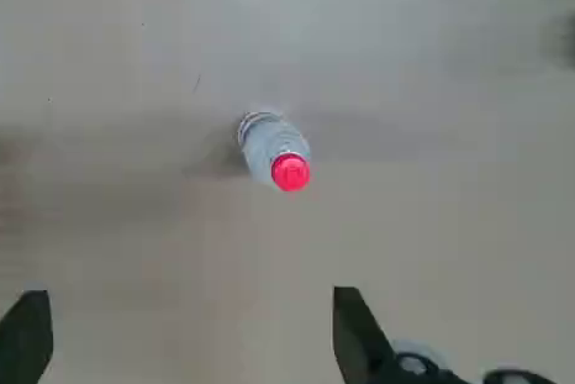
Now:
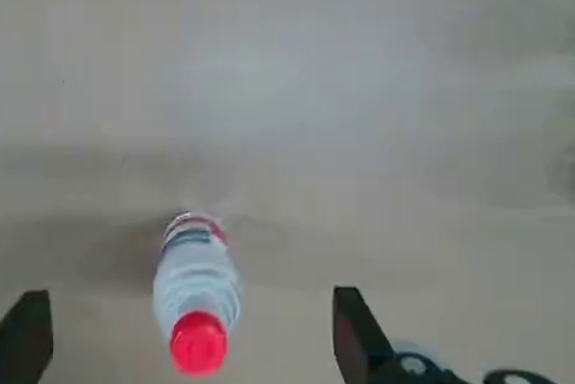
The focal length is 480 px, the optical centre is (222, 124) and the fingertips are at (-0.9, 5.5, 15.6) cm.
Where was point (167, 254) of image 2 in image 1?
[249, 134]
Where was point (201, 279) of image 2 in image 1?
[282, 138]
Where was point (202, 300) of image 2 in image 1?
[287, 147]
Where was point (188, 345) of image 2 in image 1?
[284, 171]
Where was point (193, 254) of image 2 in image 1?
[271, 127]
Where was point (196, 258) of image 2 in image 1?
[274, 129]
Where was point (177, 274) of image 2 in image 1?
[263, 138]
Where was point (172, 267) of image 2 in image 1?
[257, 137]
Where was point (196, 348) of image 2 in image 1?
[290, 173]
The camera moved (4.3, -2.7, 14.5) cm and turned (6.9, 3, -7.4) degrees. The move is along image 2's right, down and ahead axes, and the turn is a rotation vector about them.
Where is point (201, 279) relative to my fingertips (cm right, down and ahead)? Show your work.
In image 1: (282, 138)
Lens distortion: small
With the camera's turn undone = (282, 138) rotated by (-6.9, -3, 7.4) degrees = (251, 202)
Parallax in y = 202 - 279 = -77 px
Pixels from centre = 202 - 124 = 78 px
Depth = (focal length * move down - pixels from centre * move ahead) / parallax = (480 * (-2.7) - 78 * 14.5) / (-77) = (-1296 - 1131) / (-77) = -2427 / (-77) = 31.5 cm
Right of the camera = (x - centre x) * depth / focal length = (201 - 222) * 31.5 / 480 = -1.4 cm
Down from the camera = (y - centre y) * depth / focal length = (279 - 124) * 31.5 / 480 = 10.2 cm
Offset = (right, down, depth) - fingertips = (-1.4, 10.2, 31.5) - (-0.9, 5.5, 15.6) = (-0.5, 4.7, 15.9) cm
Is that point where the fingertips would close? no
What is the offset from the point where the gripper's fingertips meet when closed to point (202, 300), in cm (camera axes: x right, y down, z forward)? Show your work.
In image 1: (287, 147)
Lens distortion: small
With the camera's turn undone = (287, 147) rotated by (-6.9, -3, 7.4) degrees = (255, 212)
Parallax in y = 212 - 300 = -88 px
Pixels from centre = 212 - 124 = 88 px
Depth = (focal length * move down - pixels from centre * move ahead) / parallax = (480 * (-2.7) - 88 * 14.5) / (-88) = (-1296 - 1276) / (-88) = -2572 / (-88) = 29.2 cm
Right of the camera = (x - centre x) * depth / focal length = (202 - 222) * 29.2 / 480 = -1.2 cm
Down from the camera = (y - centre y) * depth / focal length = (300 - 124) * 29.2 / 480 = 10.7 cm
Offset = (right, down, depth) - fingertips = (-1.2, 10.7, 29.2) - (-0.9, 5.5, 15.6) = (-0.3, 5.2, 13.6) cm
Is that point where the fingertips would close? no
